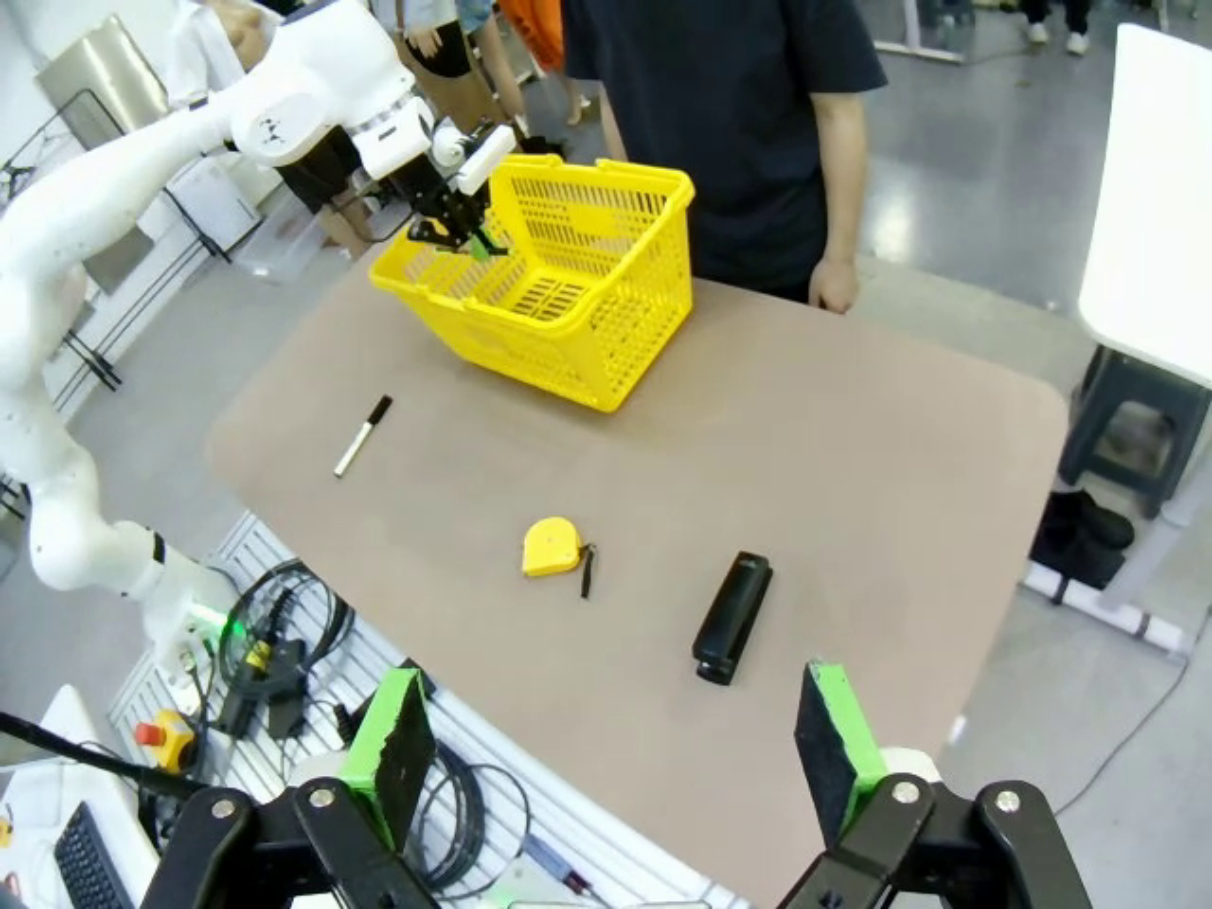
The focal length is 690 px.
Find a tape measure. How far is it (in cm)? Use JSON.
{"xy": [550, 550], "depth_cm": 70.3}
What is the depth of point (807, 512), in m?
0.656
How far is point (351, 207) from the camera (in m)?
2.633
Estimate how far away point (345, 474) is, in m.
0.902
